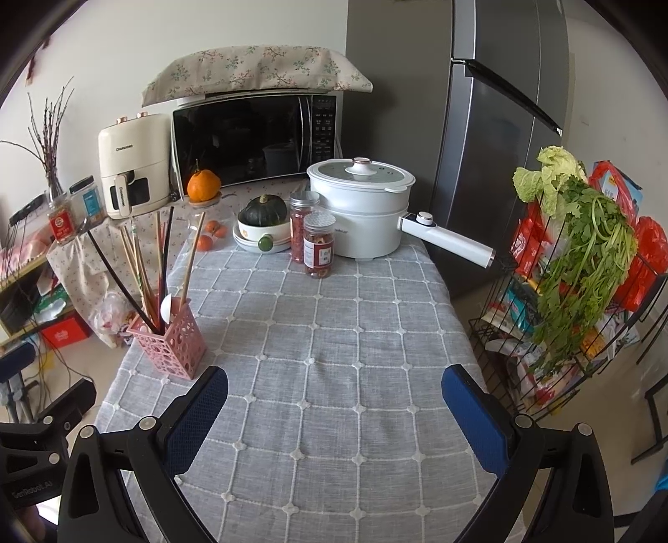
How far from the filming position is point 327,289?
18.82 inches

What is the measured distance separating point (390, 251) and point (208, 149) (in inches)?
20.11

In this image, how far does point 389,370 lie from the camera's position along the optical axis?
35.0cm

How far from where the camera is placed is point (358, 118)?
30.06 inches

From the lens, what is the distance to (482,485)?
0.205 metres

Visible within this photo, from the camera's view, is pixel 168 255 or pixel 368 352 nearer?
pixel 368 352

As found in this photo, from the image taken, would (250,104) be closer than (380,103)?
Yes

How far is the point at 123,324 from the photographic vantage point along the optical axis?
1.835 feet

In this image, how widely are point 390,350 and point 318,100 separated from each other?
2.078 feet

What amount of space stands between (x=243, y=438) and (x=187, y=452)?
9.34 inches

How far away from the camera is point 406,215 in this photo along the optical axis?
504 millimetres

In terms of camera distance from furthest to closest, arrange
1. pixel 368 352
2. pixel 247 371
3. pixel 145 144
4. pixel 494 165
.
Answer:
pixel 494 165, pixel 145 144, pixel 368 352, pixel 247 371

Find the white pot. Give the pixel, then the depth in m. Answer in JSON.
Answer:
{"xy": [360, 206], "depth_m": 0.456}

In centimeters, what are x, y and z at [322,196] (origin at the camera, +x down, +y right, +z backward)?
(-18.6, -2.5, -46.9)

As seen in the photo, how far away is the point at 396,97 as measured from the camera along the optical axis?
584mm

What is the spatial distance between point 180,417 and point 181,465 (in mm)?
17

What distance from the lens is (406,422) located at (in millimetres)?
287

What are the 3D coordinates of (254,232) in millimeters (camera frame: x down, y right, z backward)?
(-129, -169, -508)
